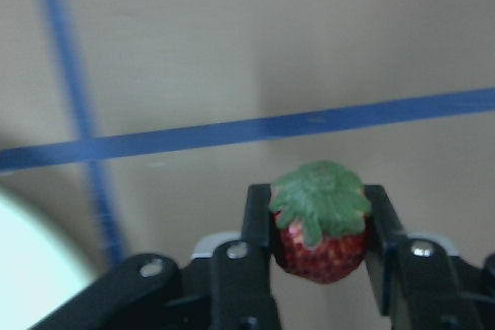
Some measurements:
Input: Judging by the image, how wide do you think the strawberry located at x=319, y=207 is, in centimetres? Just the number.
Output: 2.5
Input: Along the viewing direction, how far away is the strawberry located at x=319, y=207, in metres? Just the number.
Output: 0.132
